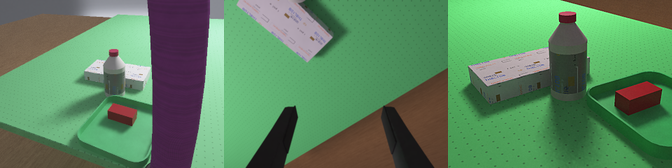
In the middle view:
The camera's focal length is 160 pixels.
Query: How far left/right must the TCP travel to sit in line with the box at (290,24)? I need it in centimeters. Number only. Positive means right.
Result: -12.8
Query: Along the gripper's pointing direction, would the box at (290,24) lie beyond a 69 cm advance? (Y/N)
Result: N.
